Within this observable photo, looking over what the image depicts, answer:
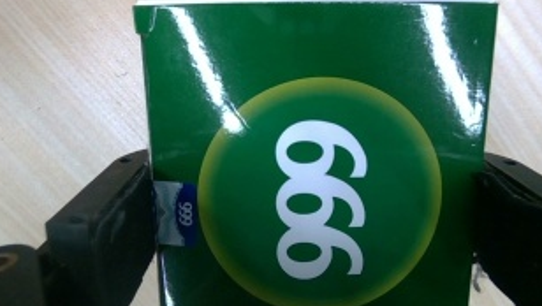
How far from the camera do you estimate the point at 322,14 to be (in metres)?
0.069

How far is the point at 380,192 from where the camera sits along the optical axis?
75mm

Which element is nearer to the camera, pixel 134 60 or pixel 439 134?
pixel 439 134

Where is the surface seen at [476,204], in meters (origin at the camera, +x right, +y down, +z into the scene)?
(0.041, 0.010, 0.076)

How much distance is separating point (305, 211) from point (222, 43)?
0.036 meters

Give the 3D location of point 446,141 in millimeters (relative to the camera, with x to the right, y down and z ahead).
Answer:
(34, -2, 73)

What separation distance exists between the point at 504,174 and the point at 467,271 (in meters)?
0.021

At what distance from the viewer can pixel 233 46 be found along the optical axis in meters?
0.070

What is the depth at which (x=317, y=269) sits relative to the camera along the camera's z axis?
0.258 ft

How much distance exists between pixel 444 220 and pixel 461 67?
1.19 inches

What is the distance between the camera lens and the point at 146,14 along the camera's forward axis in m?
0.069

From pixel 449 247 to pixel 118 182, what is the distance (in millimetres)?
67

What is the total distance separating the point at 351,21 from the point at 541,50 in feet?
0.504

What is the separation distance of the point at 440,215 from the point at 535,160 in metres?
0.146

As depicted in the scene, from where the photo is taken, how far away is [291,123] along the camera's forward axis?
0.073m

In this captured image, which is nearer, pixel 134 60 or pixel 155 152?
pixel 155 152

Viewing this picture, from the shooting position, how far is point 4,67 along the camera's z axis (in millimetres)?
166

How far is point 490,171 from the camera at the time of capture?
76mm

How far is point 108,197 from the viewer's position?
0.223 feet

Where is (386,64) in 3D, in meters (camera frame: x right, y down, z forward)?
(0.021, -0.017, 0.070)
